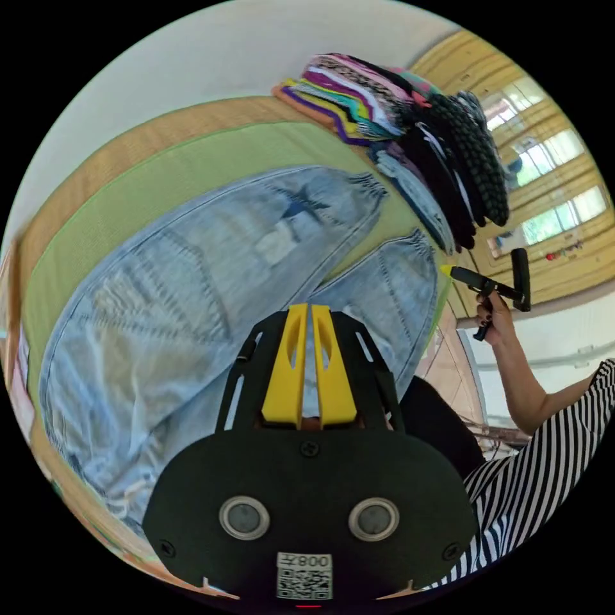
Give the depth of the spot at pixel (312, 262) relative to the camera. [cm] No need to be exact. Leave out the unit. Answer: 26
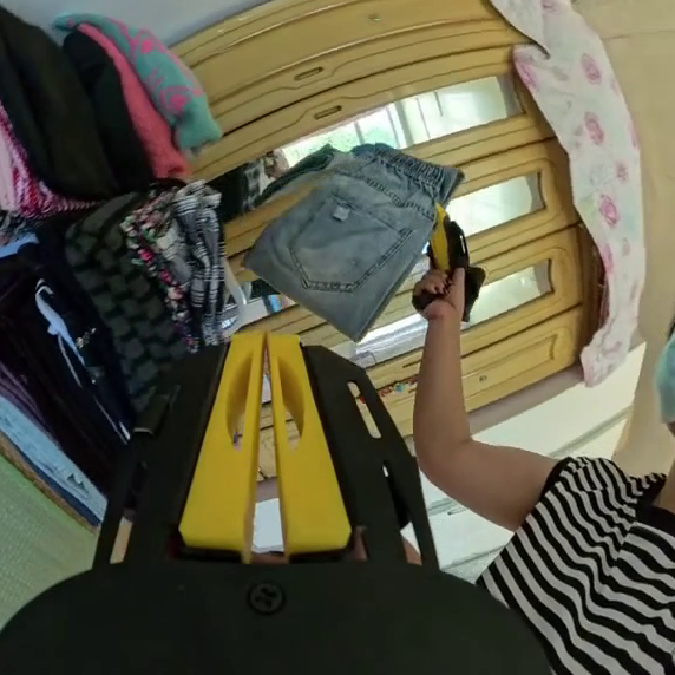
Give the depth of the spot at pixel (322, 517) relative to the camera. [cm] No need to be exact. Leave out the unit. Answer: 7
